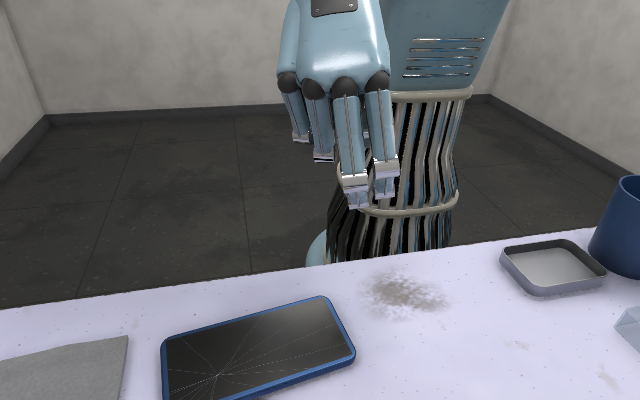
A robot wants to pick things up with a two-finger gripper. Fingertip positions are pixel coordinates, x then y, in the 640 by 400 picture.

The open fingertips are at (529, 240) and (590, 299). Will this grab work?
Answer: Yes

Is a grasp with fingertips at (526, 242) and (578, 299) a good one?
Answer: Yes

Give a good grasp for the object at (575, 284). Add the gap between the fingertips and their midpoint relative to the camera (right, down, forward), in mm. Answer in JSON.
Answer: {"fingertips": [[524, 241], [583, 300]], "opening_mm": 86, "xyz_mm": [241, 71, 396]}

